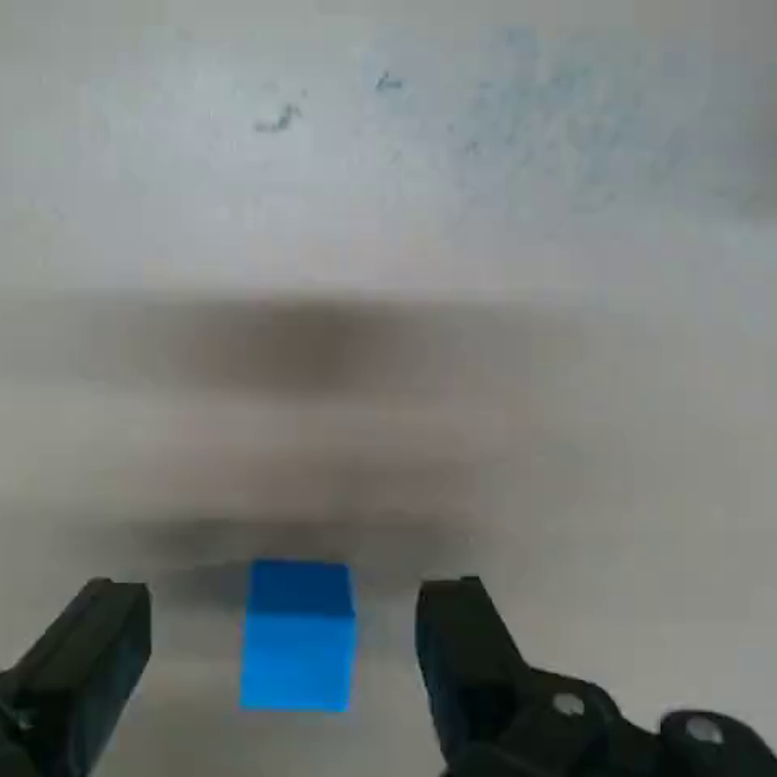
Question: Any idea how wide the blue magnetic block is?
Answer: 35 millimeters

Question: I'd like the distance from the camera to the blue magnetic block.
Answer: 195 millimeters

